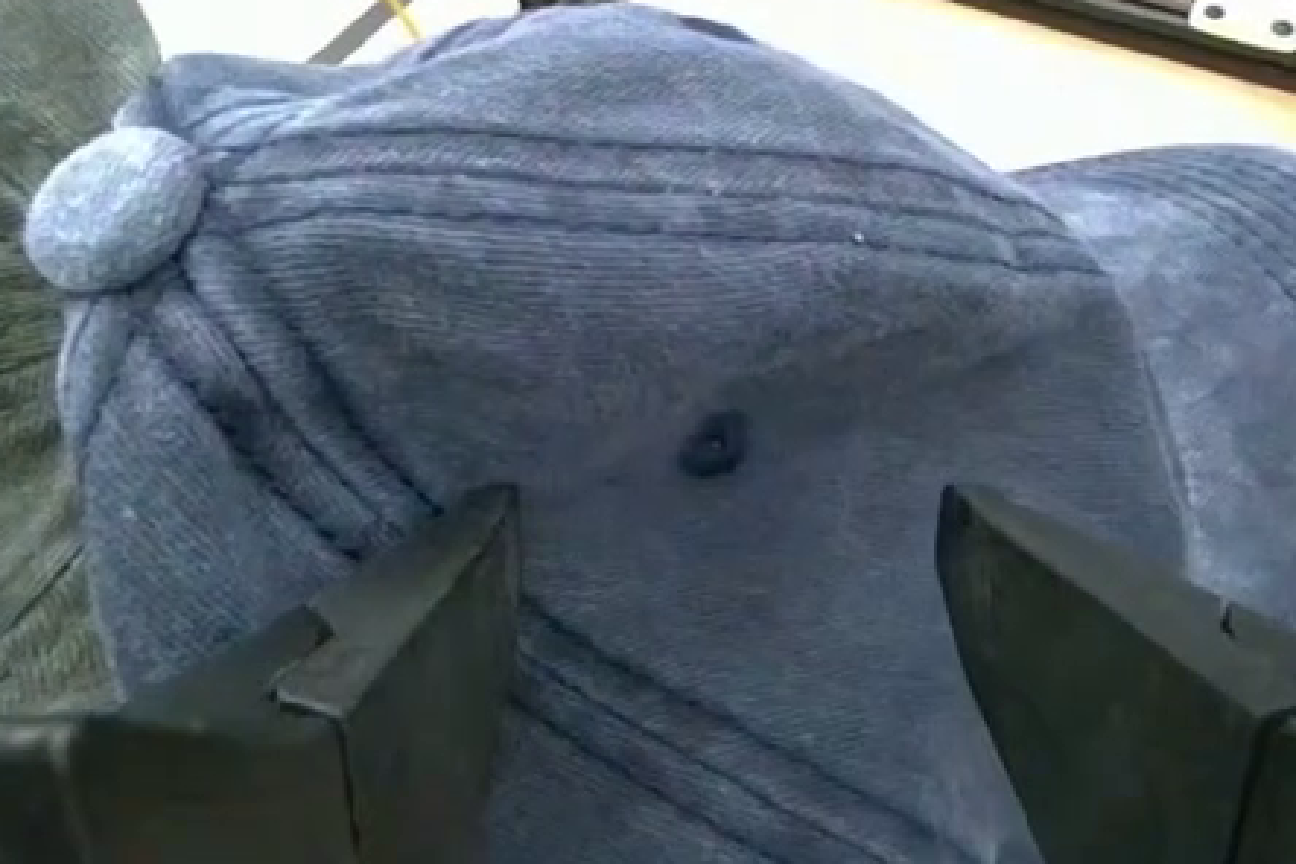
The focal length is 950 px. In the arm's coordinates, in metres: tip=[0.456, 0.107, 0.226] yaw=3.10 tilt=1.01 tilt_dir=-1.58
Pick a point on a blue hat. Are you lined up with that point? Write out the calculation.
Blue hat: pixel (690, 401)
Where the gripper would land if lowered vertically: (724, 541)
Error right in the picture ≈ -0.003 m
Error up in the picture ≈ 0.010 m
Picture right, in the arm's axes = (cos(yaw), sin(yaw)) = (cos(3.10), sin(3.10)) = (-0.999, 0.042)
Picture up, in the arm's axes = (-sin(yaw), cos(yaw)) = (-0.042, -0.999)
Move = error right × picture right + error up × picture up = -0.003 × (-0.999, 0.042) + 0.010 × (-0.042, -0.999) = (0.003, -0.010) m
New position = tip + move = (0.456, 0.107) + (0.003, -0.010) = (0.459, 0.097) m
Distance to move = √(0.003² + (-0.010)²) = 0.010 m
Lined up (within 0.02 m)? 0.010 < 0.02, so yes
